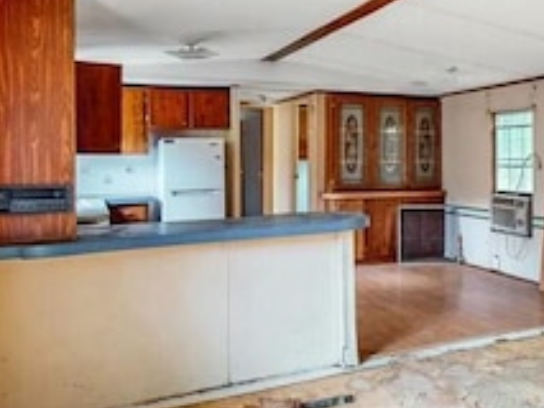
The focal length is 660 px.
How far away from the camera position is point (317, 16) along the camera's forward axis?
4613 millimetres

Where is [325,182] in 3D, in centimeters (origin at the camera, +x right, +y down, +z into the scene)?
(72, -28, 816)

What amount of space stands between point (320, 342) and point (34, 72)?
7.44 feet

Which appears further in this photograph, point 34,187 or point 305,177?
point 305,177

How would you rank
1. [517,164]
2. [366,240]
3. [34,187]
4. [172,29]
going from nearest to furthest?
[34,187] < [172,29] < [517,164] < [366,240]

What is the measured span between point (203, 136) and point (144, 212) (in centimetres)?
111

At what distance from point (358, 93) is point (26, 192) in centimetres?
518

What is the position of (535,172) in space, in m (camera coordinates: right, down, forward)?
(2.86, -0.34, 6.69)

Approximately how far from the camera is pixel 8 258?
3.64 m

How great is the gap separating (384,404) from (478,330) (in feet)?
5.36

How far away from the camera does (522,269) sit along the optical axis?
22.7 feet

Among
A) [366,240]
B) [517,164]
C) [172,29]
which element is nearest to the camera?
[172,29]

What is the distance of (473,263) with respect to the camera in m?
7.81

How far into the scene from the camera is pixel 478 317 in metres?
5.40

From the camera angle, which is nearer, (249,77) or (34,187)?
(34,187)

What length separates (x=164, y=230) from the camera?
4.00 meters

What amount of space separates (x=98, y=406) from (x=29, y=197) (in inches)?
45.7

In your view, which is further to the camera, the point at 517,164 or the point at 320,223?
the point at 517,164

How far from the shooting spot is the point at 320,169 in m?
8.24

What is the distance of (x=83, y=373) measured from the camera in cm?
384

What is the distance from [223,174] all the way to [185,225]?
12.6ft

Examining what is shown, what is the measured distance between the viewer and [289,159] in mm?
9459

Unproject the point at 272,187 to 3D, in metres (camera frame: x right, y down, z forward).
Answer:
(0.10, -0.27, 9.97)
